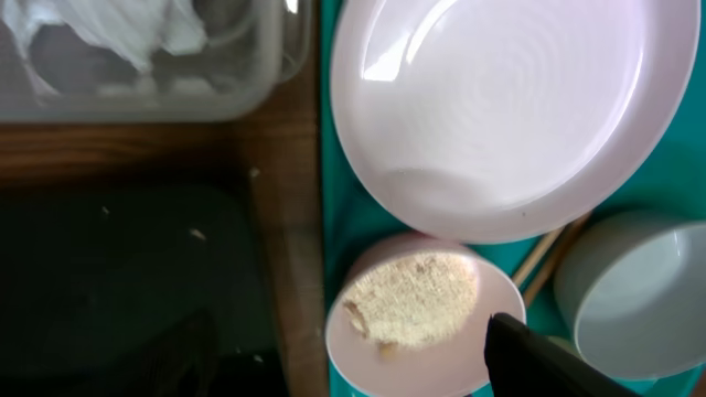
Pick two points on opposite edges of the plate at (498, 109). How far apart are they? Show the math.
Physical span ≈ 18.1 cm
Edge pixels: (335, 121), (670, 121)
Span in the image = 670 - 335 = 335 px
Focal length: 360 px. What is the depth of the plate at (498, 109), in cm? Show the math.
Depth = focal length * physical span / span in the image = 360 * 18.1 / 335 = 19.5 cm
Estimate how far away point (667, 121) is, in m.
0.19
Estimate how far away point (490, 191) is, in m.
0.23
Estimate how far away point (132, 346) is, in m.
0.27
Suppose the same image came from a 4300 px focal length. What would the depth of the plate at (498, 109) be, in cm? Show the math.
Depth = focal length * physical span / span in the image = 4300 * 18.1 / 335 = 232.3 cm
